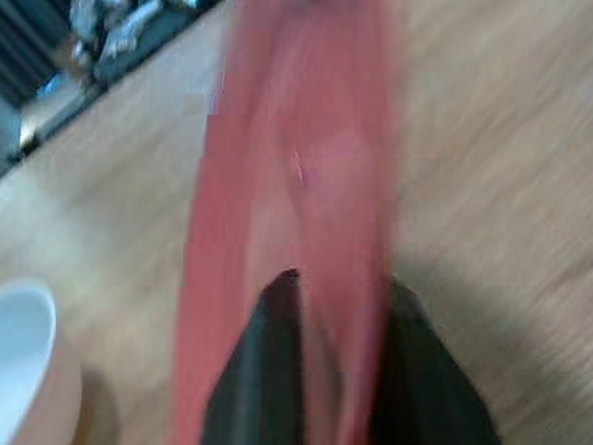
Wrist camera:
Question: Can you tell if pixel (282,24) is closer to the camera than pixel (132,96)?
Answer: yes

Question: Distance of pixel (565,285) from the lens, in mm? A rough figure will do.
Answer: It's roughly 154 mm from the lens.

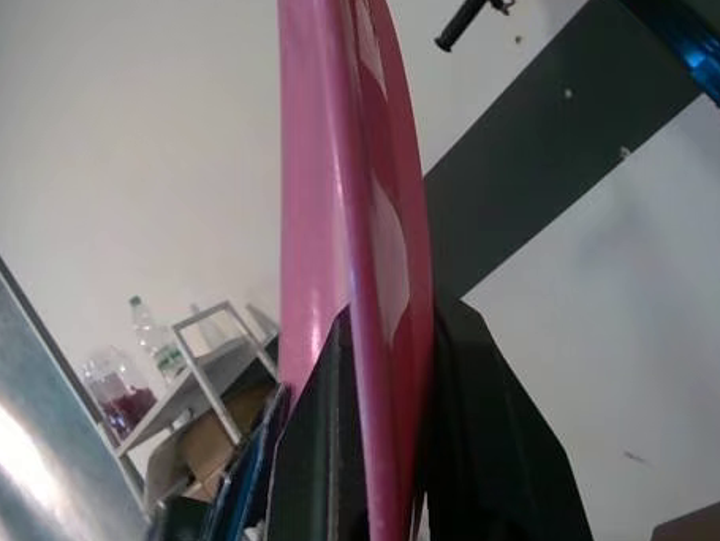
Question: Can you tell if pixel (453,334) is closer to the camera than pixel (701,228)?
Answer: yes

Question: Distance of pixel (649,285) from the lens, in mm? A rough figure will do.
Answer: It's roughly 859 mm from the lens.

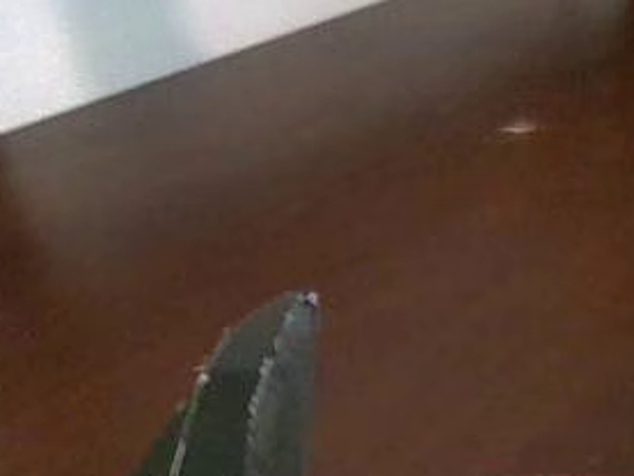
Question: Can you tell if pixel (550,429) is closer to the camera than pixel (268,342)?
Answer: no

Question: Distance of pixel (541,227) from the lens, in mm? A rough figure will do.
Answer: It's roughly 389 mm from the lens.

